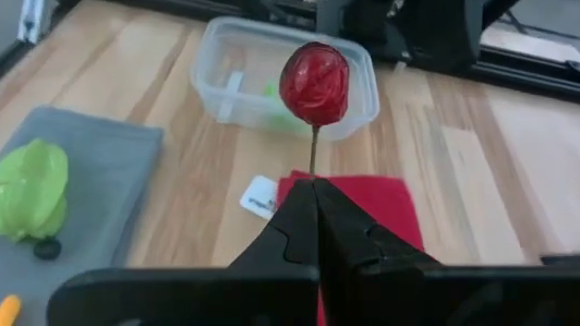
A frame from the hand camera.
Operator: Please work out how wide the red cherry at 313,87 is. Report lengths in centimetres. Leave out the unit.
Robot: 2.0
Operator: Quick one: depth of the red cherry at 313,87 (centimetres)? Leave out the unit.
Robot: 9.7
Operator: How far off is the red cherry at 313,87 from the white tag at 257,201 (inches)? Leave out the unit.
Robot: 8.2
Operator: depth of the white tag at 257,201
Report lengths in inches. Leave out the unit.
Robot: 11.5
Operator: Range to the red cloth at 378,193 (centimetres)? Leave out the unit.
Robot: 30.3
